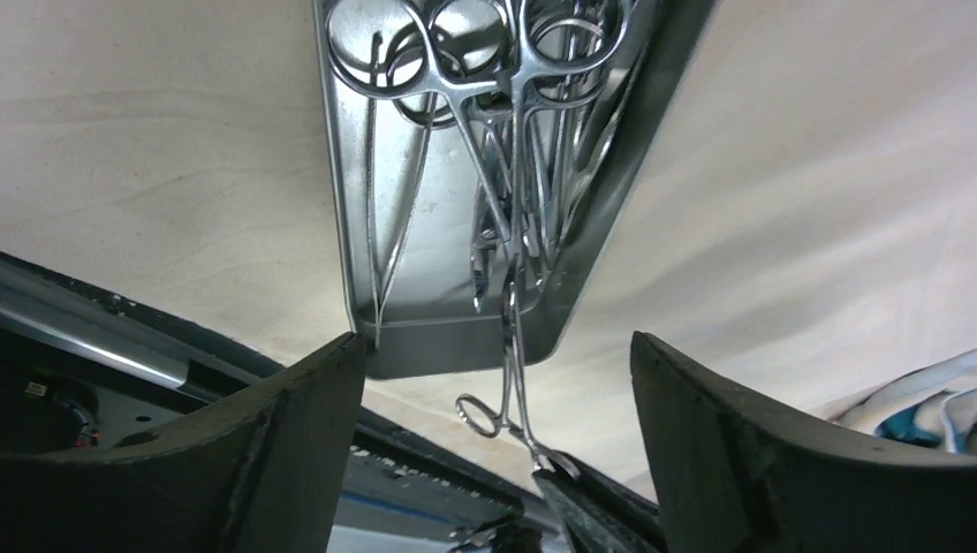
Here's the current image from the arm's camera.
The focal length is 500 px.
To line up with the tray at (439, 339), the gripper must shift left.
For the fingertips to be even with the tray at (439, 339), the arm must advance 46 millimeters.
